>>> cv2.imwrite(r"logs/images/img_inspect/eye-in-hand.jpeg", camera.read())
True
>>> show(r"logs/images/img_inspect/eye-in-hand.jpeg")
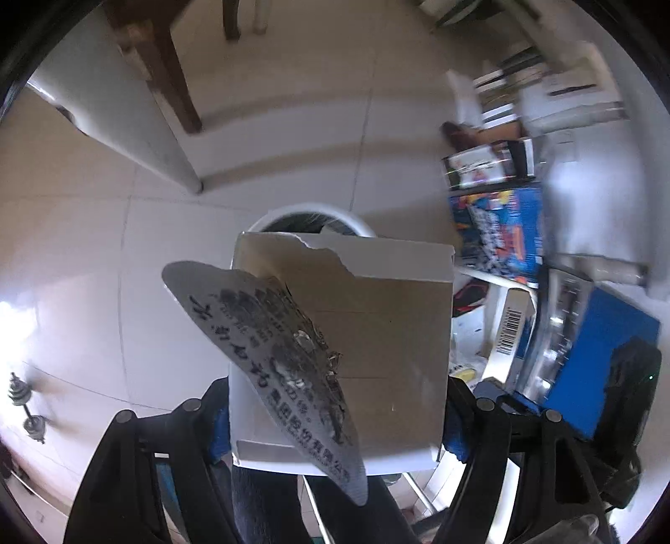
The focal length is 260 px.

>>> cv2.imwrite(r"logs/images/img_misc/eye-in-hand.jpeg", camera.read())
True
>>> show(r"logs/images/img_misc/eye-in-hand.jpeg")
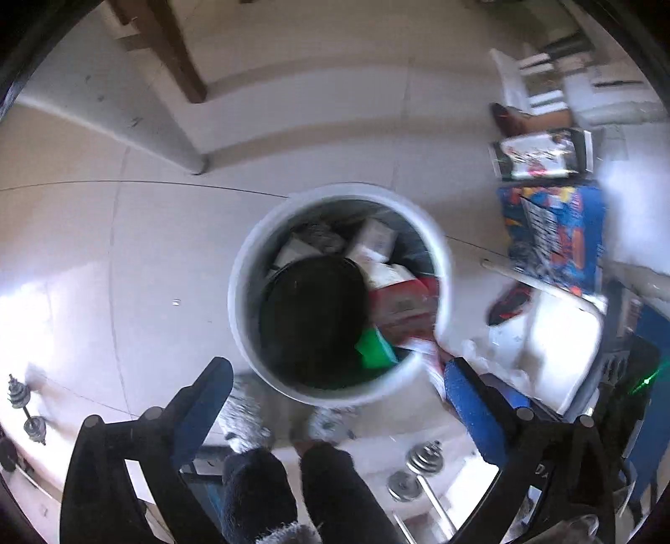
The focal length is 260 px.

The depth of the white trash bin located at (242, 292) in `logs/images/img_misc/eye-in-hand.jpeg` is 238 mm.
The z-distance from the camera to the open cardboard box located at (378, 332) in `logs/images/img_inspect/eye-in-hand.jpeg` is 89 mm.
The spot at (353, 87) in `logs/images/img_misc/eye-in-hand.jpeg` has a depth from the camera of 457 mm.
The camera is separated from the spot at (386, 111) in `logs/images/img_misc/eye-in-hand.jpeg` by 488 mm.
